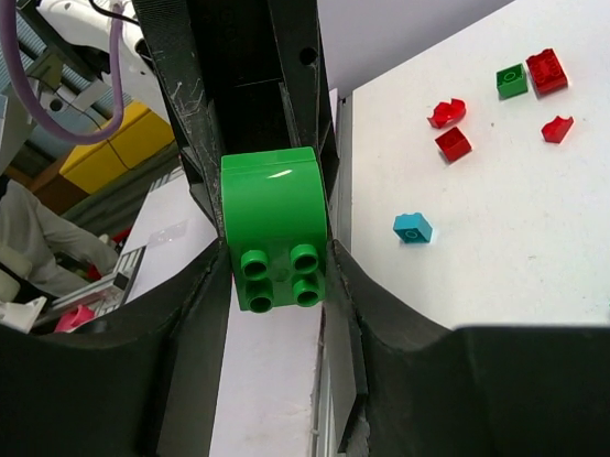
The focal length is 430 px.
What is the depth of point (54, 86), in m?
0.668
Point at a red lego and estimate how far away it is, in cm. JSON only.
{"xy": [544, 66], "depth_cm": 51.5}
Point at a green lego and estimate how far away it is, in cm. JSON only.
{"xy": [274, 215], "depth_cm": 13.5}
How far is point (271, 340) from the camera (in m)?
0.549
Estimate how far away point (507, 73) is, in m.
0.548
